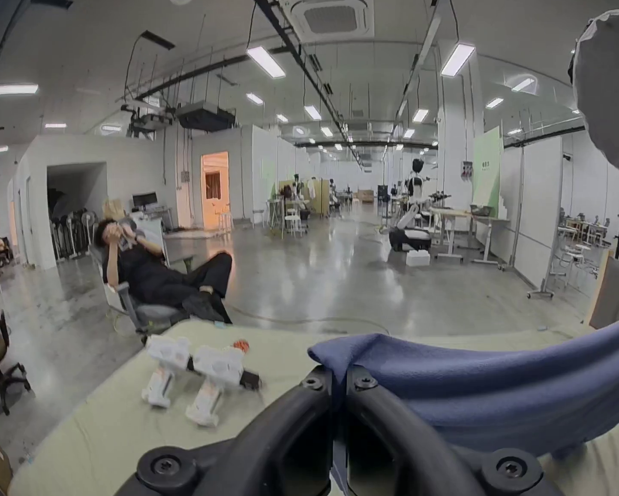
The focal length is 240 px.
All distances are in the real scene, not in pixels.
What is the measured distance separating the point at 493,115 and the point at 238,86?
7317 millimetres

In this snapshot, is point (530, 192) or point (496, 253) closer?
point (530, 192)

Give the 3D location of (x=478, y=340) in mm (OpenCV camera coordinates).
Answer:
(636, 352, 725)

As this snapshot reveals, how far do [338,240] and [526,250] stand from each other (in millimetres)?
3312

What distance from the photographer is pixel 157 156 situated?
6101 mm

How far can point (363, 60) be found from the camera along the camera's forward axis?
16.666 feet

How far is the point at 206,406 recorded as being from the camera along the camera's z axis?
0.496m

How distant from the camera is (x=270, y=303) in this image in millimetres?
2287

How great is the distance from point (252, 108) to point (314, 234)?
14.978 feet

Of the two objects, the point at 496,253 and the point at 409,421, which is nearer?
the point at 409,421

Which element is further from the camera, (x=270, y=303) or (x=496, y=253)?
(x=496, y=253)

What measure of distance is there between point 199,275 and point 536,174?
3540 mm

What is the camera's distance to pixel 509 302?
1833 mm

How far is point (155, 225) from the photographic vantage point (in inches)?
84.44

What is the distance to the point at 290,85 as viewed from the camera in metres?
5.932

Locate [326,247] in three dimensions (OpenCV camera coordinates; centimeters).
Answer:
(28.9, -1.2, 427.5)

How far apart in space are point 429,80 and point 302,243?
5371 mm

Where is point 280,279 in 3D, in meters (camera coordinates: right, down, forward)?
(-0.363, 0.377, 2.956)

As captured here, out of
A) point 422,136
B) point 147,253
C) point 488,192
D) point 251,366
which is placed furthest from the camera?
point 422,136

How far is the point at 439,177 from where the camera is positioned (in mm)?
5100

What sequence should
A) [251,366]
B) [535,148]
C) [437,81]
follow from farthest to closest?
[437,81] → [535,148] → [251,366]

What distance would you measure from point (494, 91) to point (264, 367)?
25.503ft

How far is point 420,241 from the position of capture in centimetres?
352.8
